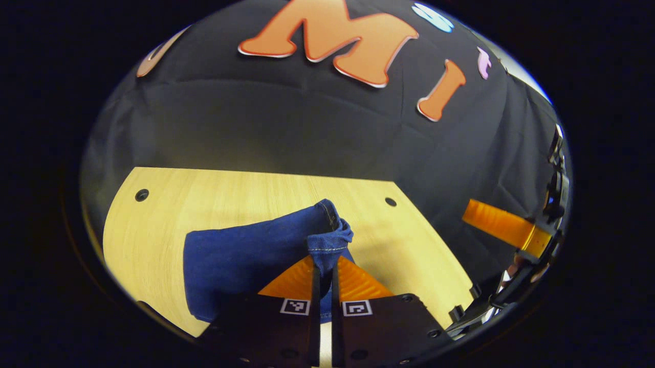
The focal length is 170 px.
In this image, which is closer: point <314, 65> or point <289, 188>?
point <314, 65>
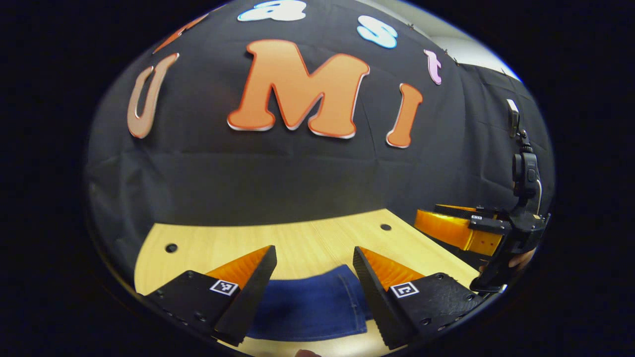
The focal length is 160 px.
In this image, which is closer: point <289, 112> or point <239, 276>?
point <239, 276>
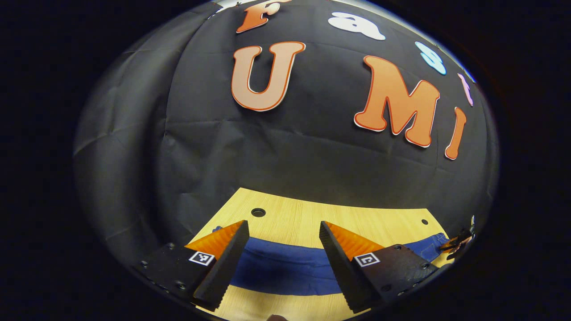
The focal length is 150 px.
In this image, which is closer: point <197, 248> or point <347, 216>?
point <197, 248>
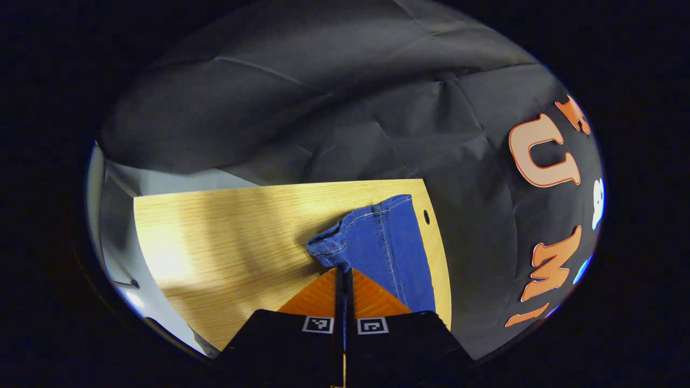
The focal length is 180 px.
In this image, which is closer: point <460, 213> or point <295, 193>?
point <295, 193>
